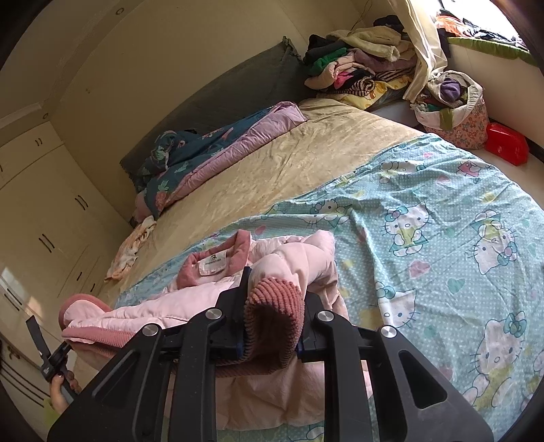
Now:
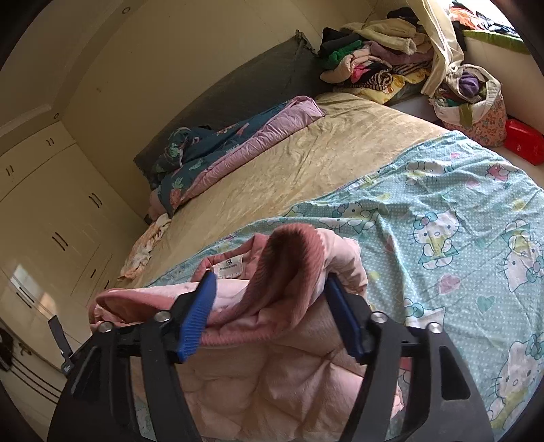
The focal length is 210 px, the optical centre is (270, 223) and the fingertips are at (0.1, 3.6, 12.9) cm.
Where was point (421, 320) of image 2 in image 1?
[392, 301]
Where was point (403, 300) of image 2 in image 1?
[375, 283]
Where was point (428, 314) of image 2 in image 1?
[399, 296]
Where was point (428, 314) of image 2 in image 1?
[400, 296]
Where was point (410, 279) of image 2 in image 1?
[381, 265]
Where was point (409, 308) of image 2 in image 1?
[380, 290]
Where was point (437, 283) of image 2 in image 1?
[407, 268]
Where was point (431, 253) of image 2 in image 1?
[402, 242]
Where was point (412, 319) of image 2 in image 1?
[384, 300]
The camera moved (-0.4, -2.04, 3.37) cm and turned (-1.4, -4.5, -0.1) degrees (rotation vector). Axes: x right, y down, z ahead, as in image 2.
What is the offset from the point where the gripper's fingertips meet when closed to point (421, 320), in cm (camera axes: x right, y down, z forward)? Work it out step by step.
Match in image 1: (392, 301)
Lens distortion: too large to triangulate
Depth by eye ≈ 18.7 cm
Right of the camera ≈ 18.6 cm
Down from the camera ≈ 12.0 cm
Offset = (right, down, depth) - fingertips = (18.6, 12.0, 18.7) - (0.1, 3.6, 12.9) = (18.5, 8.4, 5.8) cm
Between the fingers? no
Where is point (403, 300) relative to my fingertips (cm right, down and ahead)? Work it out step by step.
Match in image 1: (375, 283)
Lens distortion: too large to triangulate
Depth by eye ≈ 21.7 cm
Right of the camera ≈ 17.2 cm
Down from the camera ≈ 10.0 cm
Offset = (right, down, depth) - fingertips = (17.2, 10.0, 21.7) - (0.1, 3.6, 12.9) = (17.1, 6.4, 8.8) cm
Between the fingers? no
